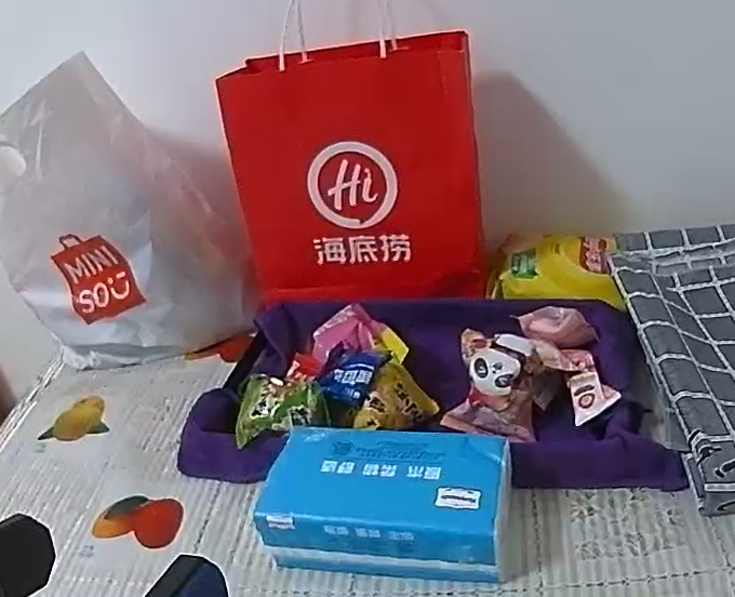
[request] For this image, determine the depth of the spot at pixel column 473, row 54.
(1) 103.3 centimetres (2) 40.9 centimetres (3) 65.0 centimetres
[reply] 3
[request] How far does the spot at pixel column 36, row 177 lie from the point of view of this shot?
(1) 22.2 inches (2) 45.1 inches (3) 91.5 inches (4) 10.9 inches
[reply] 1
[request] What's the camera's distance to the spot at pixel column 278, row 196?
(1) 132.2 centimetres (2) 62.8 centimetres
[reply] 2
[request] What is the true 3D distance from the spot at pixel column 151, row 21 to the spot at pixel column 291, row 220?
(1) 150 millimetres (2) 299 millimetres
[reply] 2
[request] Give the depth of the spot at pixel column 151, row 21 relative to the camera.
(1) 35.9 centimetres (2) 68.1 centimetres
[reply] 2
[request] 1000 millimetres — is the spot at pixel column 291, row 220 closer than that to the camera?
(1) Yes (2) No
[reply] 1
